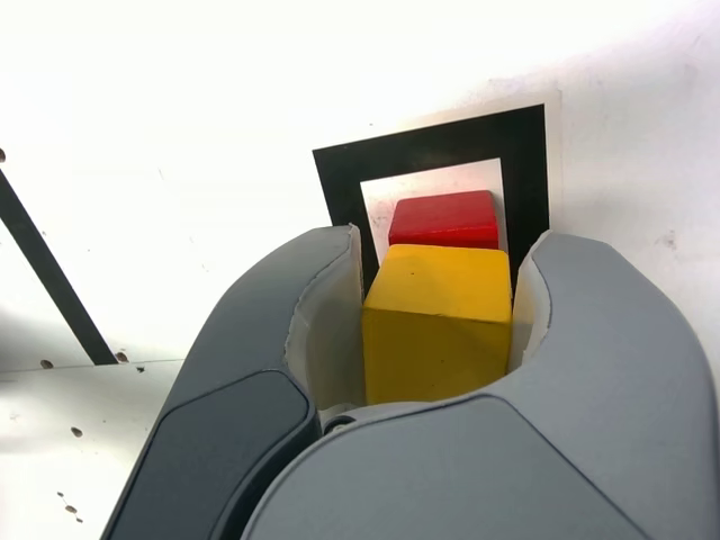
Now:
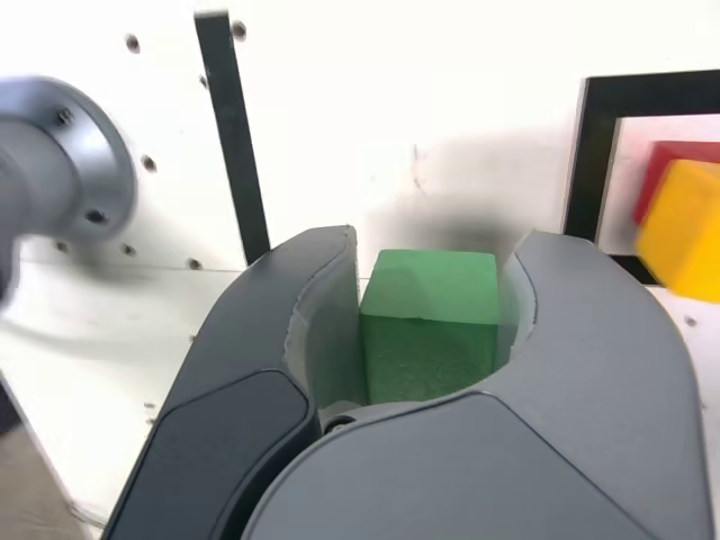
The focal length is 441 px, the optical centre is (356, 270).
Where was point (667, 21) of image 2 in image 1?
[363, 90]
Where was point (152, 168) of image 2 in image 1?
out of view
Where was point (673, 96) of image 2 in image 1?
[398, 156]
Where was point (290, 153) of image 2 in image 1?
[87, 256]
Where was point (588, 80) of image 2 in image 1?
[315, 152]
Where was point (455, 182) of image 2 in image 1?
[237, 263]
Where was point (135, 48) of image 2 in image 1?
out of view
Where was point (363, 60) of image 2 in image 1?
[113, 165]
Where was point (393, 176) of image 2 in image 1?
[181, 264]
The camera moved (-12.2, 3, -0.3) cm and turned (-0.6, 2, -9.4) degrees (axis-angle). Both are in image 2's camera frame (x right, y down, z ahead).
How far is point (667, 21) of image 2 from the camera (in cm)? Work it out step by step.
Match in image 1: (363, 90)
Lens distortion: small
Without the rotation = (363, 90) rotated by (0.6, -2, 9.4) degrees = (377, 87)
Shift in x = 377 − 667 = -290 px
Pixels from centre = 377 − 356 = 21 px
Depth = (focal length × move right − pixels from centre × move ahead) ÷ shift = (441 × (-12.2) − 21 × (-0.3)) ÷ (-290) = (-5380.2 − (-6.3)) ÷ (-290) = -5373.9 ÷ (-290) = 18.5 cm
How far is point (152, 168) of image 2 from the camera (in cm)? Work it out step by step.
Match in image 1: out of view, so can't triangulate
Estimated depth ≈ 27.2 cm
